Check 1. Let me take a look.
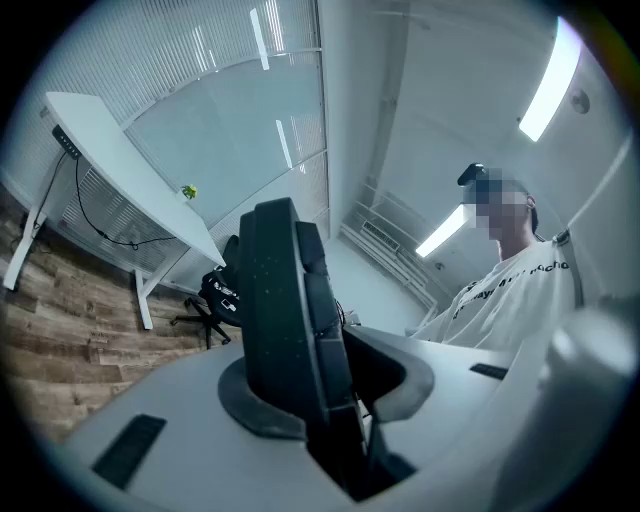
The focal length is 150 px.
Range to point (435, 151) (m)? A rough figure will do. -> 1.4
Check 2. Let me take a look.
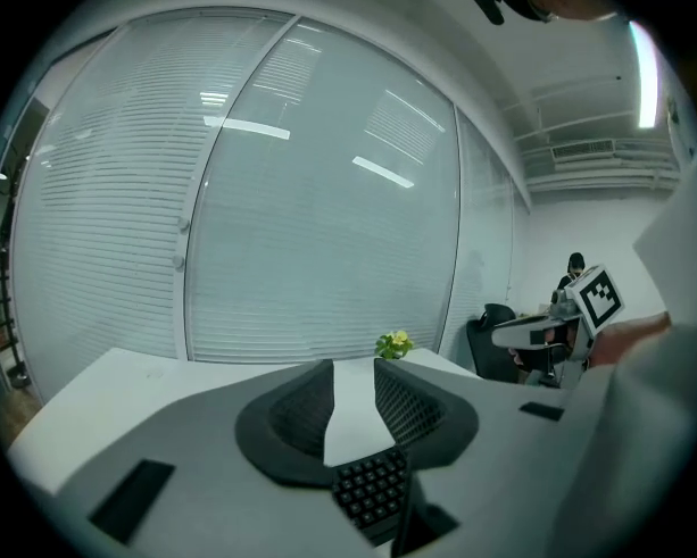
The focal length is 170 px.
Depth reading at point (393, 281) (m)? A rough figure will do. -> 0.7
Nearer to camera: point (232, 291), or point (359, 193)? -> point (232, 291)
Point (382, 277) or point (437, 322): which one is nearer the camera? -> point (382, 277)
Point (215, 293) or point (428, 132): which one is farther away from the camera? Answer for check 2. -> point (428, 132)
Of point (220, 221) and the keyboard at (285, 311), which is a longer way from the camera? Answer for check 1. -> point (220, 221)
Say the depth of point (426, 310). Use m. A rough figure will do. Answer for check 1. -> 2.9
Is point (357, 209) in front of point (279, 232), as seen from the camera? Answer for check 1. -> no
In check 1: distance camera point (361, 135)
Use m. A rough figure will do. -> 1.6
